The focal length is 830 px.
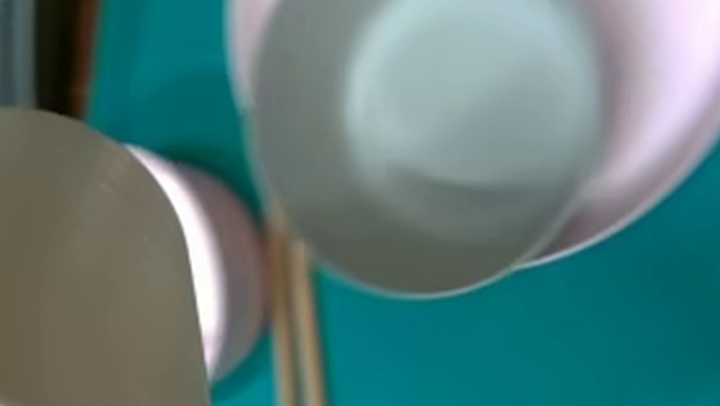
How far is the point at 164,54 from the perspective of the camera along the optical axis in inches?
15.02

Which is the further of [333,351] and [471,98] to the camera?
[333,351]

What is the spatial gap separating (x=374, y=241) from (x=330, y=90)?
0.062 m

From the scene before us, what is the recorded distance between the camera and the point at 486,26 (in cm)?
29.6

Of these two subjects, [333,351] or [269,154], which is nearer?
[269,154]

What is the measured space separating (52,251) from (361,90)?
252 mm

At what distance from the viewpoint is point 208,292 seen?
325mm

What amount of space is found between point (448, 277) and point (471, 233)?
23 mm

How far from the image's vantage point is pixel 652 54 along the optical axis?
0.268 m

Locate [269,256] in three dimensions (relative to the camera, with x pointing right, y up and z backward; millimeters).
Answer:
(-40, -23, -353)

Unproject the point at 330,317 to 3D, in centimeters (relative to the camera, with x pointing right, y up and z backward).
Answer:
(-1.3, -4.7, -34.3)

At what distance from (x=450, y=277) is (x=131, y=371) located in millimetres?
205

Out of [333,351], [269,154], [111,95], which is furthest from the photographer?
[111,95]

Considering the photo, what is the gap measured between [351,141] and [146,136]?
0.122 m

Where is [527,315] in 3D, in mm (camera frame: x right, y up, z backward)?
(56, -39, -301)

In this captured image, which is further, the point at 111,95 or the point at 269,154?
the point at 111,95

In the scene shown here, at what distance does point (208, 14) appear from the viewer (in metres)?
0.367

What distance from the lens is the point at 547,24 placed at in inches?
11.23

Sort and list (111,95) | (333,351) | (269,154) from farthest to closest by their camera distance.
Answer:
(111,95) → (333,351) → (269,154)

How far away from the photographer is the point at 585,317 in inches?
11.48

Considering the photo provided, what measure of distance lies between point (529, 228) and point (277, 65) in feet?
0.339

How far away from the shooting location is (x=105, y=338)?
74 millimetres

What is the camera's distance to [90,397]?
67 millimetres
